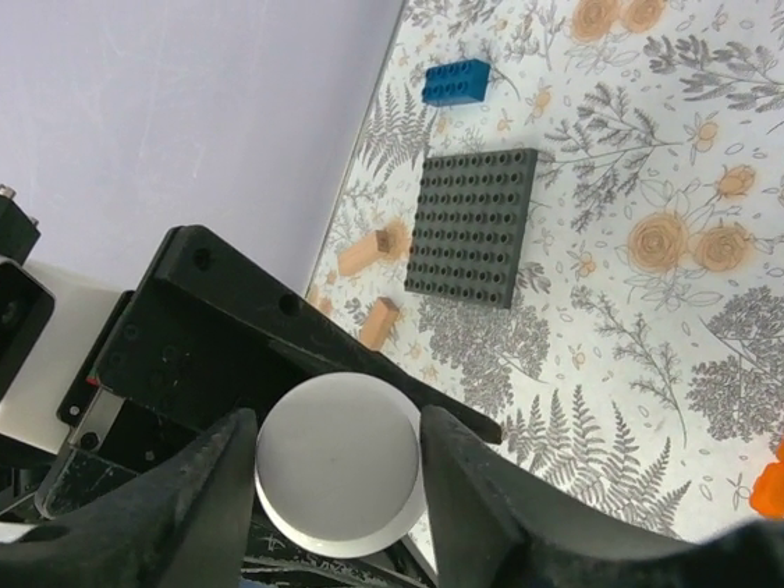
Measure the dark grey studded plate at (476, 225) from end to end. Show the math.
True size ~ 12.6 cm
Opposite edges: (457, 299), (481, 152)
Apparent size = sqrt((481 - 457)**2 + (299 - 152)**2) = 149 px
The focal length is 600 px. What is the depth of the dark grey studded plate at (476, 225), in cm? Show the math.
Distance from the camera = focal length * true size / apparent size = 600 * 12.6 / 149 = 50.7 cm
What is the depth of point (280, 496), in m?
0.14
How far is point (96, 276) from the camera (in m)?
0.71
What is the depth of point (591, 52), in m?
0.44
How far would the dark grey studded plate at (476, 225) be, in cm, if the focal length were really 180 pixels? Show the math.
Distance from the camera = focal length * true size / apparent size = 180 * 12.6 / 149 = 15.2 cm
